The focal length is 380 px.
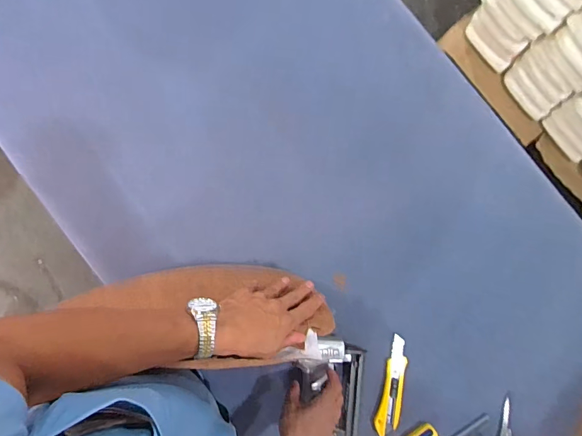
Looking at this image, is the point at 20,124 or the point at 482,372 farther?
the point at 482,372

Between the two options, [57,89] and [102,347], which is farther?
[57,89]

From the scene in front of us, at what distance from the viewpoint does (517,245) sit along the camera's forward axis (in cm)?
79.9

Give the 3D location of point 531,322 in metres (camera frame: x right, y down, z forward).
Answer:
(0.464, 0.206, 0.781)

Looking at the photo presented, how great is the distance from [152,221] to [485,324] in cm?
64.8

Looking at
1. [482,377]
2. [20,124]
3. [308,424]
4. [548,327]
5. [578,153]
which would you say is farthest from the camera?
[578,153]

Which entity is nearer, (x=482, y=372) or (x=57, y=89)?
(x=57, y=89)

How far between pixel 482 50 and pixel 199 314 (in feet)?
5.059

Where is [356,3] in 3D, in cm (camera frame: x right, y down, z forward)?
(12.0, -41.1, 74.7)

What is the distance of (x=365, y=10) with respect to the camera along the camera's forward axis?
0.745 meters

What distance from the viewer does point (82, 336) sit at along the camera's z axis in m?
0.308

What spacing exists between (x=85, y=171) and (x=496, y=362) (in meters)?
0.815

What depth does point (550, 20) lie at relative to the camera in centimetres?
126.7

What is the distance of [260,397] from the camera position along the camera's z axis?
639 mm

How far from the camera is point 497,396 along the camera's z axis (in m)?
0.709

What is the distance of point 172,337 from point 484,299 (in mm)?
637

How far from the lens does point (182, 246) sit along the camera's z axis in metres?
0.655

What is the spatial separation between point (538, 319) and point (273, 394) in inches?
21.40

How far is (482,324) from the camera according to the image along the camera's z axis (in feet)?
2.451

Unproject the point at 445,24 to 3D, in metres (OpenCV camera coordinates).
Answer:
(0.632, -0.802, 1.657)

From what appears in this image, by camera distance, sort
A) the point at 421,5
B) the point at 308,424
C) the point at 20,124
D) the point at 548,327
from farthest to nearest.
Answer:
1. the point at 421,5
2. the point at 548,327
3. the point at 20,124
4. the point at 308,424

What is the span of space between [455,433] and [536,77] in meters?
1.257

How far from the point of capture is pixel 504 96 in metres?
1.485
